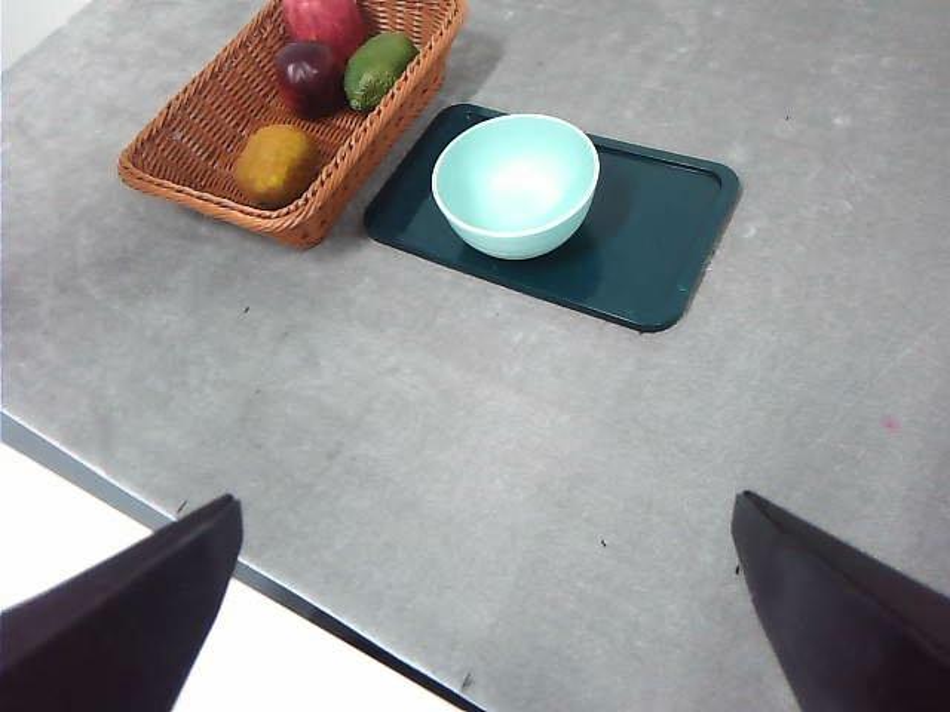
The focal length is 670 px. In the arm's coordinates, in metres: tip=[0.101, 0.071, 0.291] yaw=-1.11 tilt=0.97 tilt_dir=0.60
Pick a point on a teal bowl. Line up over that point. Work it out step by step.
Teal bowl: pixel (515, 178)
Going straight down, the gripper lands at: (588, 703)
Gap right in the picture ≈ -0.026 m
Gap up in the picture ≈ 0.364 m
Picture right, in the arm's axes = (cos(yaw), sin(yaw)) = (cos(-1.11), sin(-1.11)) = (0.445, -0.896)
Picture up, in the arm's axes = (-sin(yaw), cos(yaw)) = (0.896, 0.445)
Move = gap right · picture right + gap up · picture up = -0.026 · (0.445, -0.896) + 0.364 · (0.896, 0.445) = (0.315, 0.185) m
Goal = tip + move = (0.101, 0.071) + (0.315, 0.185) = (0.416, 0.256) m
Distance to move = √(0.315² + 0.185²) = 0.365 m
Already lined up (within 0.02 m)? 0.365 ≥ 0.02, so no
